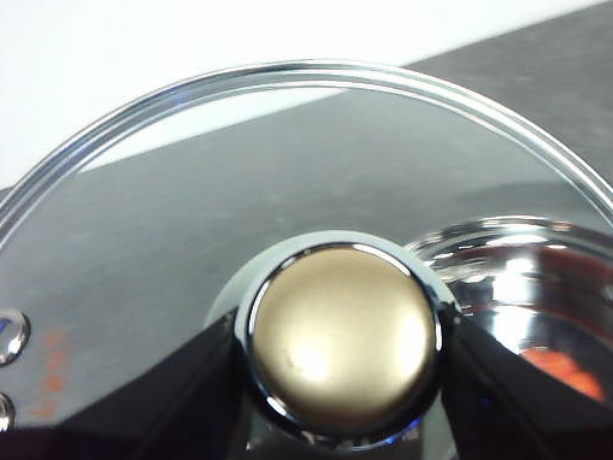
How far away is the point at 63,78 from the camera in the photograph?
73.2 cm

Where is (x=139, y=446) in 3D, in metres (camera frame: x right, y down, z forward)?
(-0.022, 0.029, 0.077)

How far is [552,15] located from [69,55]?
73.5 cm

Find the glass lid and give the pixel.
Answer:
(188, 199)

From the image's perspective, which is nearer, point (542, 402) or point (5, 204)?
point (542, 402)

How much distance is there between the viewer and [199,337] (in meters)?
0.114

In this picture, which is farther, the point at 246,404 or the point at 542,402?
the point at 246,404

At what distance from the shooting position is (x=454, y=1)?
809 mm

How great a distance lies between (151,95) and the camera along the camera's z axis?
0.607ft

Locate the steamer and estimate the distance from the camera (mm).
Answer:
(548, 284), 385 mm

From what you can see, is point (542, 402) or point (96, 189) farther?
point (96, 189)

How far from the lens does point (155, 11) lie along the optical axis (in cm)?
70.6

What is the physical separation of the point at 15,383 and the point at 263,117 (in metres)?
0.474

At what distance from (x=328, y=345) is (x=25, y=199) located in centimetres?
12.0

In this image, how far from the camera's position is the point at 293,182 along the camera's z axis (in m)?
0.712

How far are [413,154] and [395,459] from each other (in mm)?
621

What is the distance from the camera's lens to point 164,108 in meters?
0.187

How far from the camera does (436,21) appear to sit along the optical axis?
2.700 ft

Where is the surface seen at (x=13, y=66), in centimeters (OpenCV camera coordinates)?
(-36.5, -20.5, 70.6)
